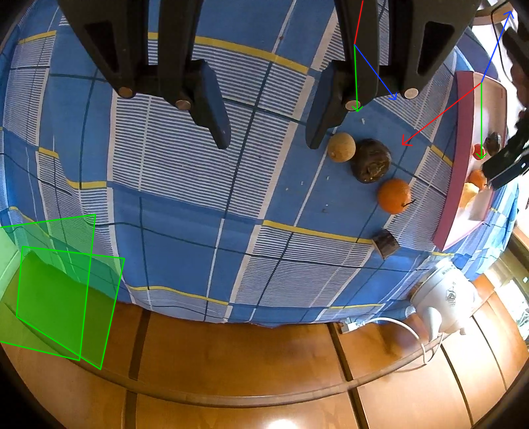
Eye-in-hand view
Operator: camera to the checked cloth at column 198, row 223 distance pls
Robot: 8.2 inches
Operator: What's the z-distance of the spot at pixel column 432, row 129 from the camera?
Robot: 7.1 inches
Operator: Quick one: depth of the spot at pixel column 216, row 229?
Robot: 8.5 inches
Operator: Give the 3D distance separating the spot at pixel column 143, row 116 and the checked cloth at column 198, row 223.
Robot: 4.9 inches
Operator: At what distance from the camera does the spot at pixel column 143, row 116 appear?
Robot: 5.9 inches
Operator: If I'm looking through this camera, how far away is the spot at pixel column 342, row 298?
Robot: 12.5 inches
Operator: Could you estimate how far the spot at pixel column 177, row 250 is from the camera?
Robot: 8.7 inches
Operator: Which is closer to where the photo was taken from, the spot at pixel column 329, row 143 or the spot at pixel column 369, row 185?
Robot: The spot at pixel column 329, row 143
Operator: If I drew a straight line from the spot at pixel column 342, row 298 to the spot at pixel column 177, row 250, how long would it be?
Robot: 11.2 inches
